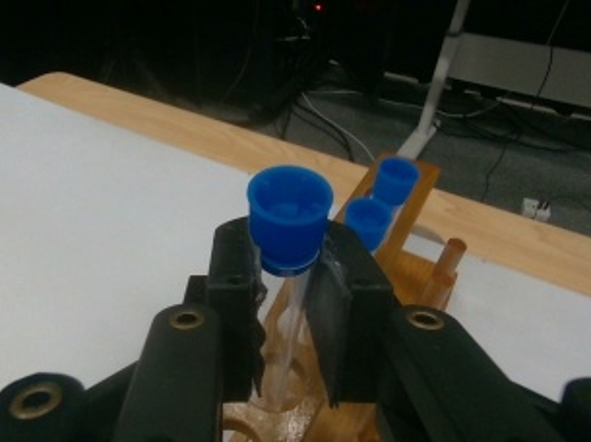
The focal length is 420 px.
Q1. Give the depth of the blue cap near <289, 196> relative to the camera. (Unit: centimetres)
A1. 7.6

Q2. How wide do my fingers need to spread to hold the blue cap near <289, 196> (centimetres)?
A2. 1.3

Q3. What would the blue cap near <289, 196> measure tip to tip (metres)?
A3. 0.020

